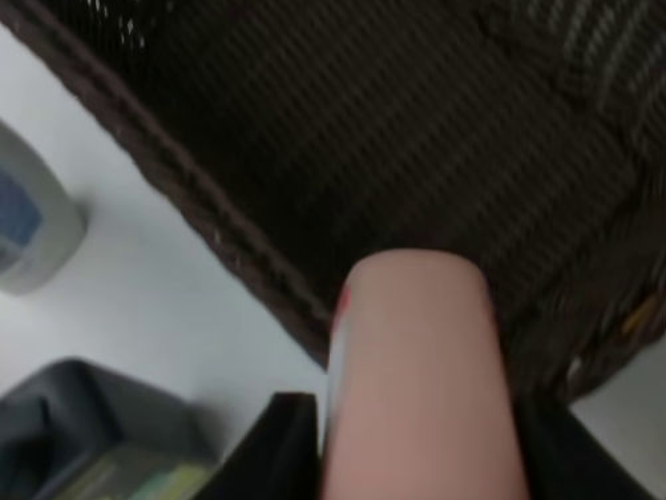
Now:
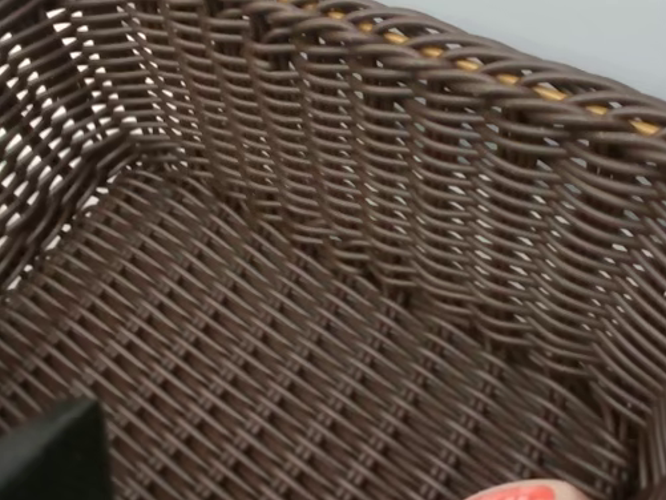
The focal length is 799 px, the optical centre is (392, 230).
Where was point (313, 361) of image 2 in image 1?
[432, 80]
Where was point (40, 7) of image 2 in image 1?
out of view
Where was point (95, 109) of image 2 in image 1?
out of view
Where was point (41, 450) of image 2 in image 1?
on the gripper
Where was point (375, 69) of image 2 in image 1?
out of view
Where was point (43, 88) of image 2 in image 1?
out of view
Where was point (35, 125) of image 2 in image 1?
out of view
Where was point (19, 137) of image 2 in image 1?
out of view
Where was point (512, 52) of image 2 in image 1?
out of view
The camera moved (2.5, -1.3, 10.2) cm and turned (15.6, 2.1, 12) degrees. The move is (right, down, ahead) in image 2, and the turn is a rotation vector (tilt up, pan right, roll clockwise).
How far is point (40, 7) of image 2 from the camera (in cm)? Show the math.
Match in image 1: out of view, so can't triangulate
Depth ~ 28.1 cm
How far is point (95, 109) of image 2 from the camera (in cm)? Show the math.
Match in image 1: out of view, so can't triangulate
Depth ~ 30.7 cm
